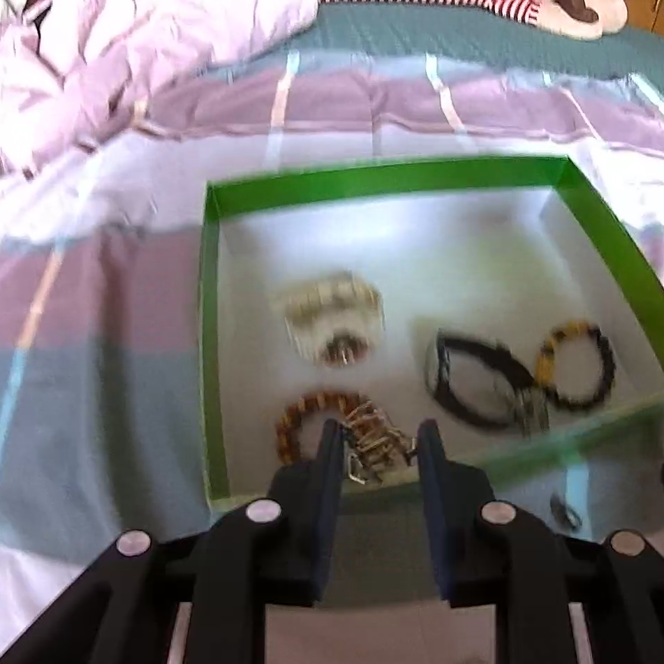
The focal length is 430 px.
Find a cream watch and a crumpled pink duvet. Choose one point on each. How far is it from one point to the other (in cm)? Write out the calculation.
Cream watch: at (332, 322), depth ≈ 24.6 cm
Crumpled pink duvet: at (133, 32), depth ≈ 41.3 cm
Offset in the image plane ≈ 49.8 cm
Depth offset = 41.3 − 24.6 = 16.7 cm
Straight-line distance = √(offset in the image plane² + depth offset²) = √(49.8² + 16.7²) = 52.5 cm
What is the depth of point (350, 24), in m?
0.650
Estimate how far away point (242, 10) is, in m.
0.470
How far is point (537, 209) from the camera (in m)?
0.350
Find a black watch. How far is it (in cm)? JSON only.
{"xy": [472, 384], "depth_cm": 27.2}
